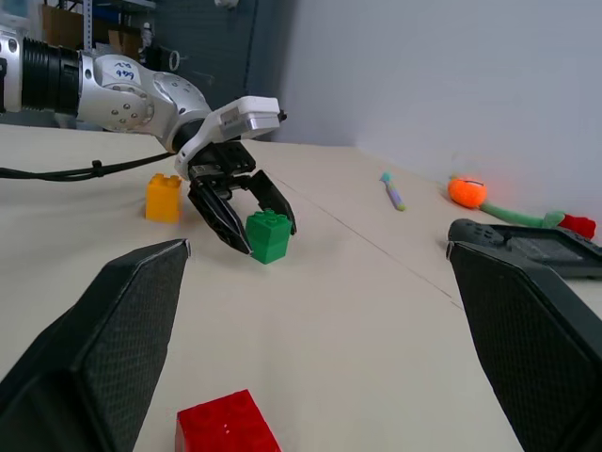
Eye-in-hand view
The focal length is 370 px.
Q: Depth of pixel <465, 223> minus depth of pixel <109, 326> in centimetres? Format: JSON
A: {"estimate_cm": 42.3}
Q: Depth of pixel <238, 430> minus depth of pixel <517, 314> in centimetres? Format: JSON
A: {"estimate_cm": 7.7}
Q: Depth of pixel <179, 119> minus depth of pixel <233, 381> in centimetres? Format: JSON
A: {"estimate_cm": 11.8}
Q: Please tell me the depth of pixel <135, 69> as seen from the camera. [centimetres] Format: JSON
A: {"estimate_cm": 32.2}
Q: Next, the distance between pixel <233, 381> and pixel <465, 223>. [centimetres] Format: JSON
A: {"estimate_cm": 38.2}
